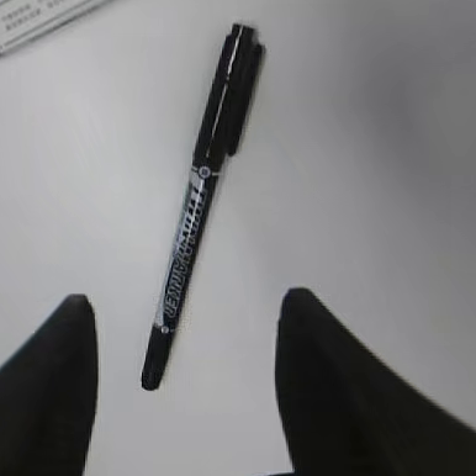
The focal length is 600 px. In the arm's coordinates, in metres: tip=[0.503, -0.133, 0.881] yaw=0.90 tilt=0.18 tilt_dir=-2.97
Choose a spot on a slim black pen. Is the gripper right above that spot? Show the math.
Slim black pen: pixel (195, 202)
Going straight down, the gripper lands at: (221, 195)
Gap right in the picture ≈ -0.009 m
Gap up in the picture ≈ 0.000 m
Picture right, in the arm's axes = (cos(yaw), sin(yaw)) = (cos(0.90), sin(0.90)) = (0.622, 0.783)
Picture up, in the arm's axes = (-sin(yaw), cos(yaw)) = (-0.783, 0.622)
Move = gap right · picture right + gap up · picture up = -0.009 · (0.622, 0.783) + 0.000 · (-0.783, 0.622) = (-0.006, -0.007) m
New position = tip + move = (0.503, -0.133) + (-0.006, -0.007) = (0.497, -0.140) m
Distance to move = √((-0.006)² + (-0.007)²) = 0.009 m
Lined up (within 0.02 m)? 0.009 < 0.02, so yes
